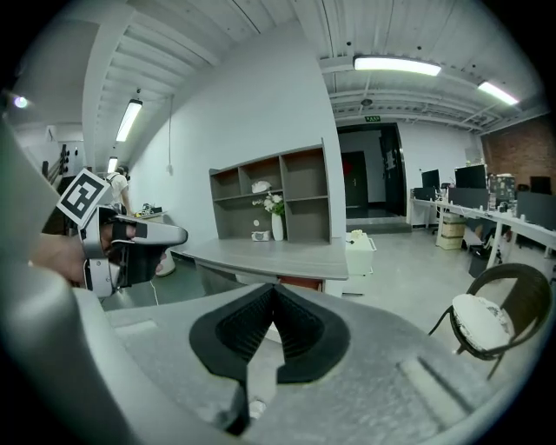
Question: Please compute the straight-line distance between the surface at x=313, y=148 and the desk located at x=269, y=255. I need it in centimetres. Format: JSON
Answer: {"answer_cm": 61.7}

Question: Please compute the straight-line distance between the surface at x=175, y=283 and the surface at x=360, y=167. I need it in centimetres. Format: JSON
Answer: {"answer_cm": 485.3}

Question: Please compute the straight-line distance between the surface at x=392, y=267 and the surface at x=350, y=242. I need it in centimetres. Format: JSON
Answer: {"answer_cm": 95.7}

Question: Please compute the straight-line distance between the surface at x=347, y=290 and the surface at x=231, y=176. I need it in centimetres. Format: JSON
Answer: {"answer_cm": 149.4}

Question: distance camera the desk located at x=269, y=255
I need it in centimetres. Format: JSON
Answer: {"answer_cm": 67.2}

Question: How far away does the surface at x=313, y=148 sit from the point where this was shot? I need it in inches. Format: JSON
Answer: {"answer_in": 25.2}

